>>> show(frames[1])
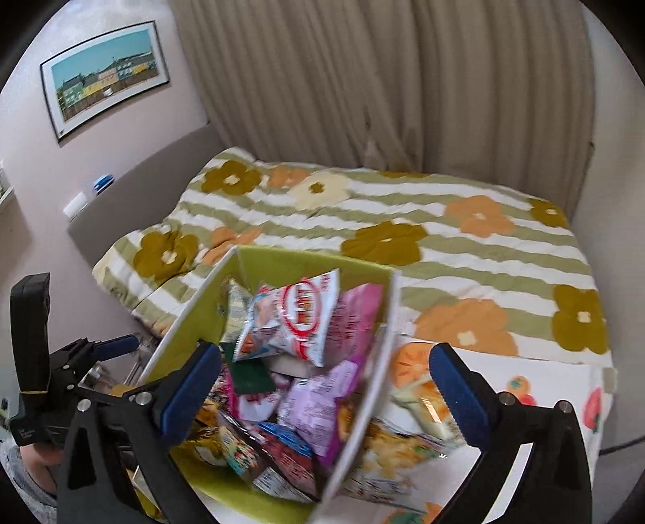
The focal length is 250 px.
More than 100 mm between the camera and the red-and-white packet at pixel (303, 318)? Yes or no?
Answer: Yes.
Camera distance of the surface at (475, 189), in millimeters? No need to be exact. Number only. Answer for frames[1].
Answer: 866
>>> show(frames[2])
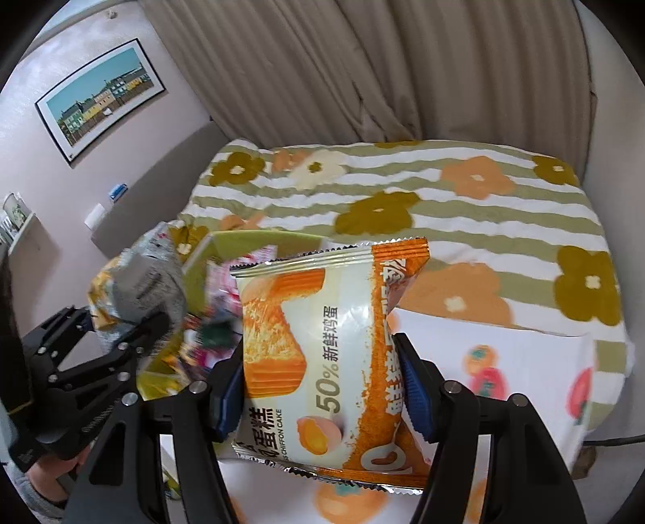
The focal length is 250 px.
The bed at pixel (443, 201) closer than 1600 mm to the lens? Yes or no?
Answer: Yes.
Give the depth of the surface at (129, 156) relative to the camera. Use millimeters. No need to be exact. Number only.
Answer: 923
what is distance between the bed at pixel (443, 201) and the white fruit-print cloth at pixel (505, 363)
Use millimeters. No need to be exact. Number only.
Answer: 594
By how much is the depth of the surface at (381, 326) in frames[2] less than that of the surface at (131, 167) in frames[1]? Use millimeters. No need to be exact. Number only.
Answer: 795
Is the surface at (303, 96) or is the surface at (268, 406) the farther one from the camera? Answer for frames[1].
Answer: surface at (303, 96)
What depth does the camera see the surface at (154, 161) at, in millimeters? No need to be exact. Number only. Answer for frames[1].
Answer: 964
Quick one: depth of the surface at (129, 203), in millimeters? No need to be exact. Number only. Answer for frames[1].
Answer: 872
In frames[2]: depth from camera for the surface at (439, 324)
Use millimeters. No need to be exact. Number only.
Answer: 320
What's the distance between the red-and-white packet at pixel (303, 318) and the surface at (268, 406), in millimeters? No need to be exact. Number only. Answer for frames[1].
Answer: 122
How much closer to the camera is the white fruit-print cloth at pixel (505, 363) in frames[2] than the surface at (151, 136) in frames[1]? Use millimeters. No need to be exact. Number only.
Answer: 683
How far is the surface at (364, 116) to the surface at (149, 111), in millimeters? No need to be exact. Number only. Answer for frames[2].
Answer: 1248
